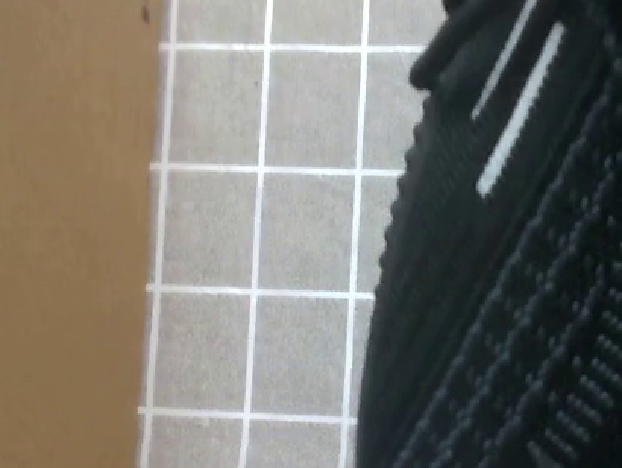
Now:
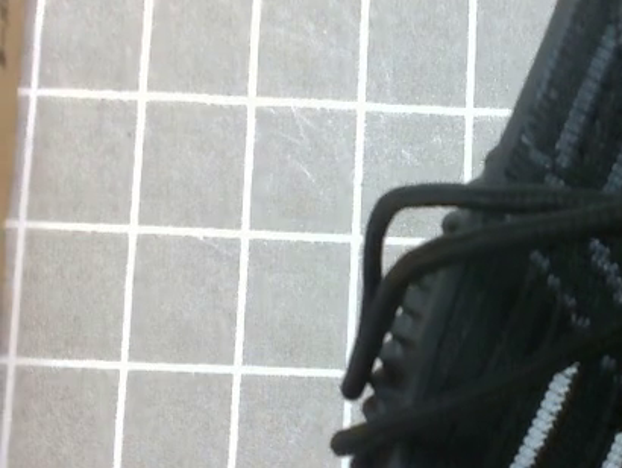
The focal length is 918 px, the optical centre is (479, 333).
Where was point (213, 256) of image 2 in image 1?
[330, 192]
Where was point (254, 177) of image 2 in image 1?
[366, 119]
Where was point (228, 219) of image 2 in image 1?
[343, 159]
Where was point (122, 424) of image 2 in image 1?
[252, 344]
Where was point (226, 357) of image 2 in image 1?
[342, 285]
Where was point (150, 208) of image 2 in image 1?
[275, 150]
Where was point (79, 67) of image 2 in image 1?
[212, 23]
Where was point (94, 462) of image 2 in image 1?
[229, 378]
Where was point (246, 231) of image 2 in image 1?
[359, 169]
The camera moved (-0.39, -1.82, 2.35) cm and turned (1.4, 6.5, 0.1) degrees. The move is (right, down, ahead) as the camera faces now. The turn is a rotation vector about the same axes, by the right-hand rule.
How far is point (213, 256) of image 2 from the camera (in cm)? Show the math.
Same point in image 1: (330, 192)
Lens distortion: small
Corrected for the turn = (330, 192) rotated by (-1.4, -6.5, -0.1) degrees = (221, 212)
Parallax in y = 212 − 256 = -44 px
Pixels from centre = 212 − 333 = -121 px
Depth = (focal length × move down − pixels from centre × move ahead) / parallax = (918 × (-1.82) − (-121) × 2.35) / (-44) = (-1670.76 − (-284.35)) / (-44) = -1386.41 / (-44) = 31.5 cm
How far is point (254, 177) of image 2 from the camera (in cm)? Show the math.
Same point in image 1: (366, 119)
Lens distortion: small
Corrected for the turn = (366, 119) rotated by (-1.4, -6.5, -0.1) degrees = (259, 139)
Parallax in y = 139 − 177 = -38 px
Pixels from centre = 139 − 333 = -194 px
Depth = (focal length × move down − pixels from centre × move ahead) / parallax = (918 × (-1.82) − (-194) × 2.35) / (-38) = (-1670.76 − (-455.9)) / (-38) = -1214.86 / (-38) = 32.0 cm
